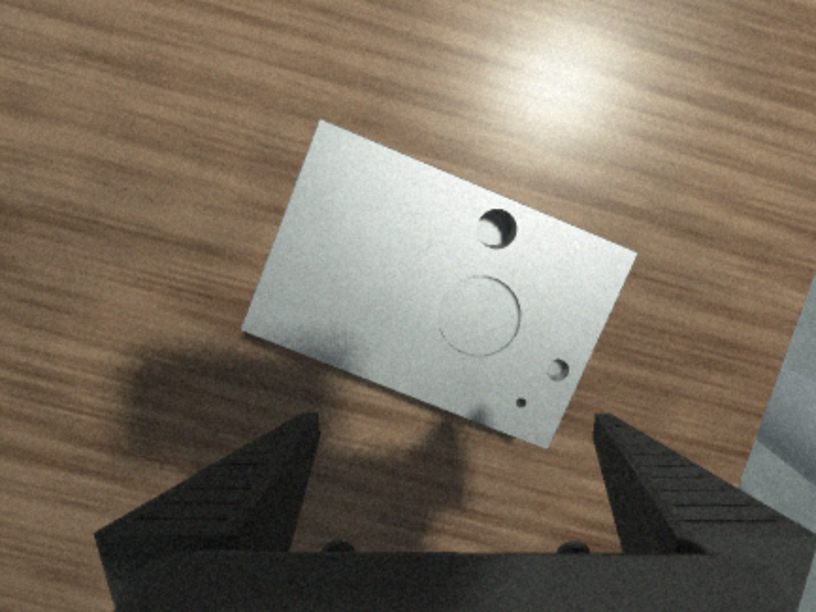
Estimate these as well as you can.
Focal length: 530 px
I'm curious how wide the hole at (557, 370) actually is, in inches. 0.4 inches
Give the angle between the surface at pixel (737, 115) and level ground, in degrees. 0°
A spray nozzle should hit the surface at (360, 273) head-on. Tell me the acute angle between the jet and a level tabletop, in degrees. 90°
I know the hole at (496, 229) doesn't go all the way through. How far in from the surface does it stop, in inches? 0.8 inches
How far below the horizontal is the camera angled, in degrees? 77°
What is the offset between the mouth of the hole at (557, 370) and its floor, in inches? 0.3 inches
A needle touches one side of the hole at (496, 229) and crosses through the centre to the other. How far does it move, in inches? 0.7 inches
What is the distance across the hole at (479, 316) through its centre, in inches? 1.4 inches
